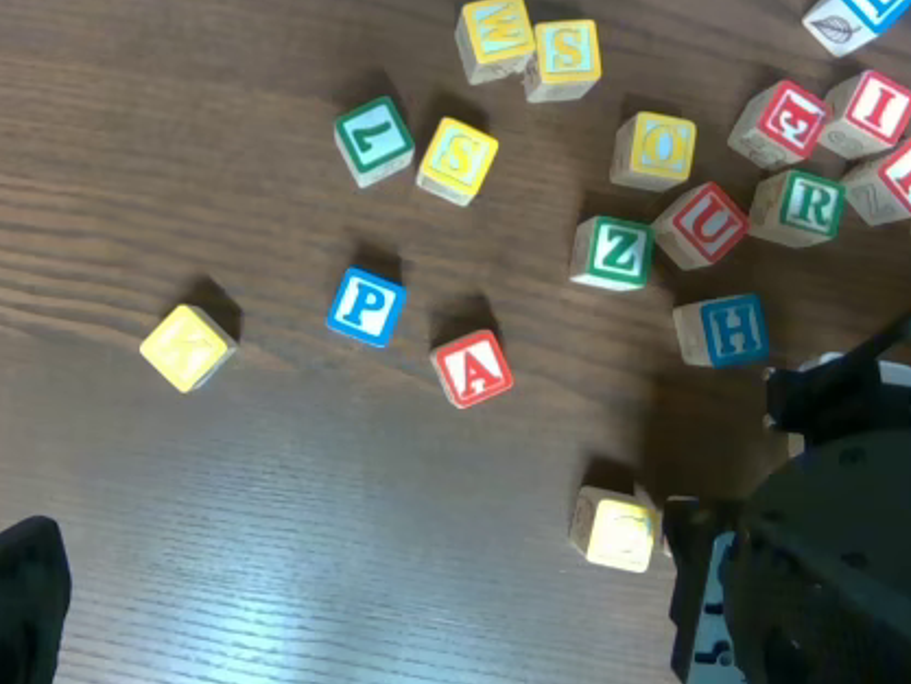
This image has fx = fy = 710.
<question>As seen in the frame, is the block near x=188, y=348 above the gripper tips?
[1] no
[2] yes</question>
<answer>[2] yes</answer>
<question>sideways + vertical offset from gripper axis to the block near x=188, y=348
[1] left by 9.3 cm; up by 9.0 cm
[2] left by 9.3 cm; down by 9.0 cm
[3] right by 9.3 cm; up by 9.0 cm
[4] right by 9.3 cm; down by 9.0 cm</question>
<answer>[2] left by 9.3 cm; down by 9.0 cm</answer>
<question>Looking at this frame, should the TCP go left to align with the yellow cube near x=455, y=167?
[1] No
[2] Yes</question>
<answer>[1] No</answer>
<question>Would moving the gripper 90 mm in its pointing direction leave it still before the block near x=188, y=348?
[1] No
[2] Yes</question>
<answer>[2] Yes</answer>
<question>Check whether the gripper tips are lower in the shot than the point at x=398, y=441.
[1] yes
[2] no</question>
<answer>[1] yes</answer>
